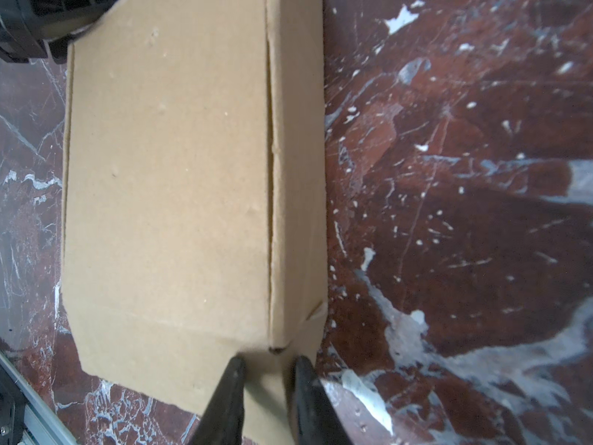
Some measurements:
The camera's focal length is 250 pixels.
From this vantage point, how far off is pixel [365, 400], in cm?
11.7cm, roughly.
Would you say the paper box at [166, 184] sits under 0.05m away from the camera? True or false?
false
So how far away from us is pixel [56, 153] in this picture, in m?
Estimated at 0.252m.
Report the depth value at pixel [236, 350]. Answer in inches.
Looks like 3.4in.
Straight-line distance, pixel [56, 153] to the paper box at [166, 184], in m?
~0.268m
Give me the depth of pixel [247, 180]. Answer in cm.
Roughly 8.7cm from the viewpoint.
